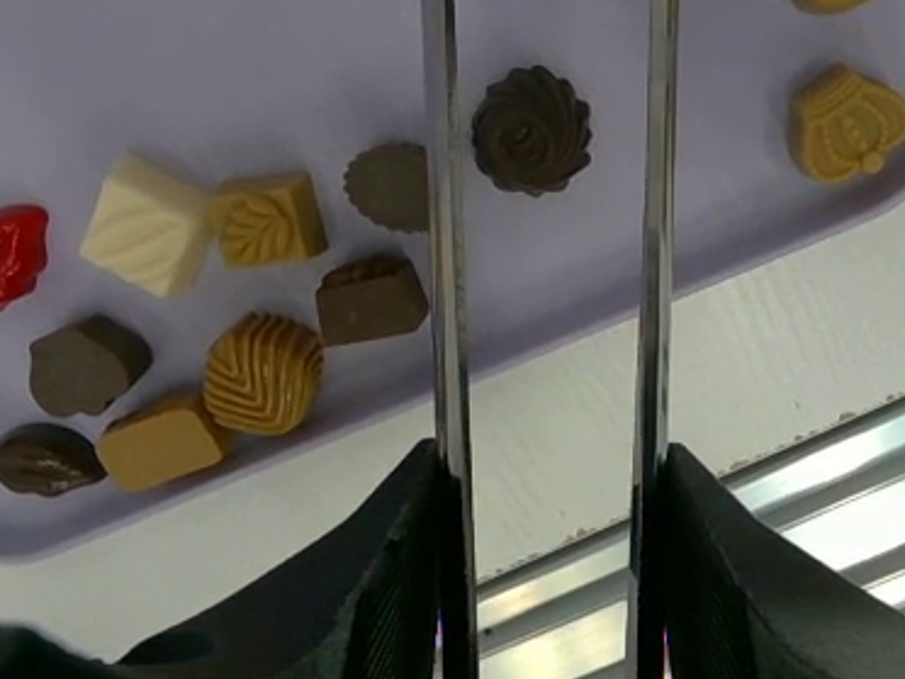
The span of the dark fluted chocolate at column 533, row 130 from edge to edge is 2.8 cm.
